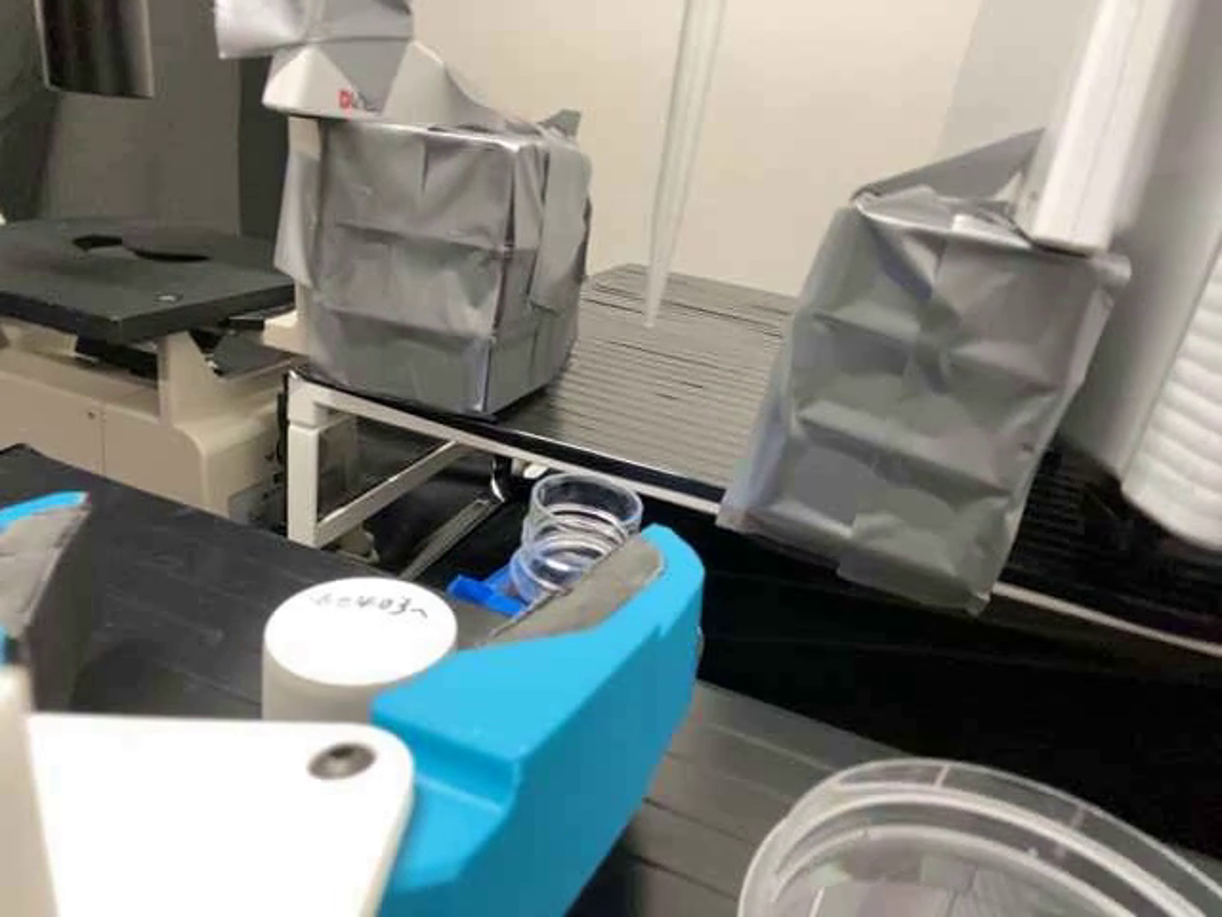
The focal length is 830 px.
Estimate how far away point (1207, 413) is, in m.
0.235
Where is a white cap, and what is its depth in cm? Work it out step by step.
Pixel: (346, 640)
Edge pixels: (264, 649), (449, 649)
Apparent size = 449 - 264 = 185 px
Real size ~ 3.5 cm
Distance = focal length * real size / apparent size = 830 * 3.5 / 185 = 15.7 cm
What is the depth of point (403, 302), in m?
0.342
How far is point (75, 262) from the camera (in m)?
0.409
